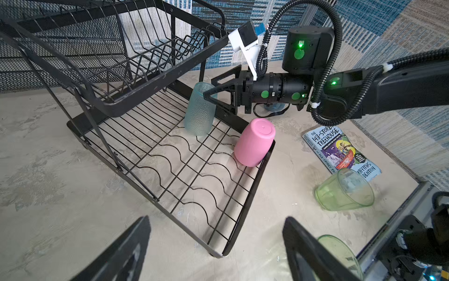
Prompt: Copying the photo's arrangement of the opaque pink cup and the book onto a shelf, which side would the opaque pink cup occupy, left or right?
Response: left

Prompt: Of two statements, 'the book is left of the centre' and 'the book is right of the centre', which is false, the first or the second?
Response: the first

